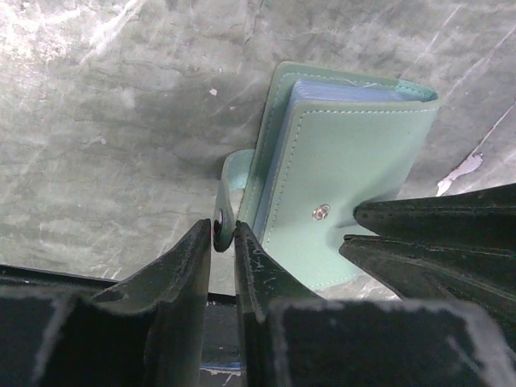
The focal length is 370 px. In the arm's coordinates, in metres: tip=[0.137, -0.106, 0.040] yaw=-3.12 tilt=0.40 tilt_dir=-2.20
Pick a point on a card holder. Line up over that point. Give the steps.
Card holder: at (348, 121)
Spot straight below the gripper: (207, 182)
Gap right in the picture ≈ 0.048 m
Gap up in the picture ≈ 0.042 m
Picture right, in the arm's axes = (cos(yaw), sin(yaw)) = (cos(-3.12), sin(-3.12)) = (-1.000, -0.022)
Picture up, in the arm's axes = (-sin(yaw), cos(yaw)) = (0.022, -1.000)
Move = gap right × picture right + gap up × picture up = 0.048 × (-1.000, -0.022) + 0.042 × (0.022, -1.000) = (-0.047, -0.043) m
New position = tip + move = (0.137, -0.106) + (-0.047, -0.043) = (0.090, -0.149) m
Length of the move = √((-0.047)² + (-0.043)²) = 0.064 m
Lined up already (within 0.02 m)? 0.064 ≥ 0.02, so no
